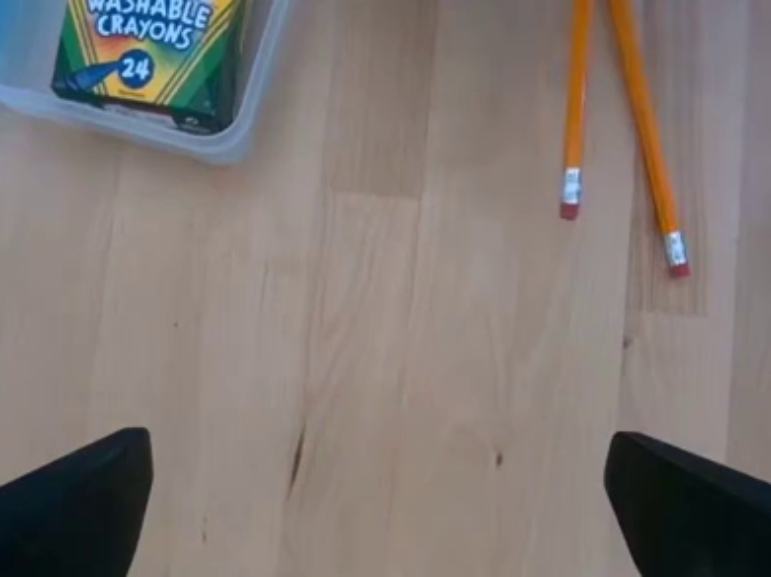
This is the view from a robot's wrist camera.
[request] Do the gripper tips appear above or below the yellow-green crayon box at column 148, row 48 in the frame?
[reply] Below
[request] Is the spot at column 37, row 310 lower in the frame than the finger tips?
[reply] No
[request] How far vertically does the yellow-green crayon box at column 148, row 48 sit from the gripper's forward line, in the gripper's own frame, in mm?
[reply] 87 mm up
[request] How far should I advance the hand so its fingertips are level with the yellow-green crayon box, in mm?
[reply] 193 mm
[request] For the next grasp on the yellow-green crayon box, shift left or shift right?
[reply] Left
